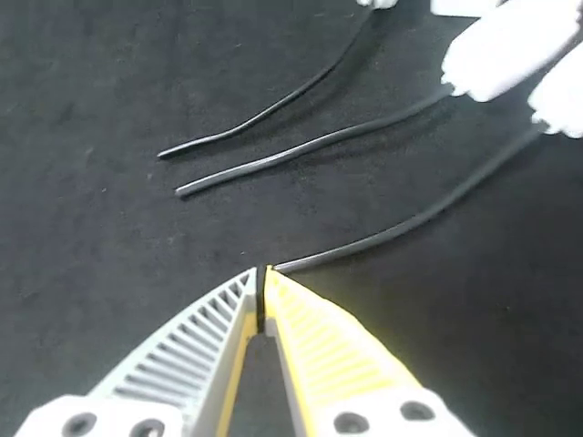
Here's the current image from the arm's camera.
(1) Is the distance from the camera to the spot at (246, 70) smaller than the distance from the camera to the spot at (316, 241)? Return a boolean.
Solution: False
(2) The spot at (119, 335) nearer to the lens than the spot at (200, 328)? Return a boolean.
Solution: False
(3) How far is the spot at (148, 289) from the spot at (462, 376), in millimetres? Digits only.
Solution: 131
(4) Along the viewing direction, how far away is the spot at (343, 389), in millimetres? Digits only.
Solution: 81
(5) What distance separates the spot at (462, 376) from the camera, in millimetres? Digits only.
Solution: 157
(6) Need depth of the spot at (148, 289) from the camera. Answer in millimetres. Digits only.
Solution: 180
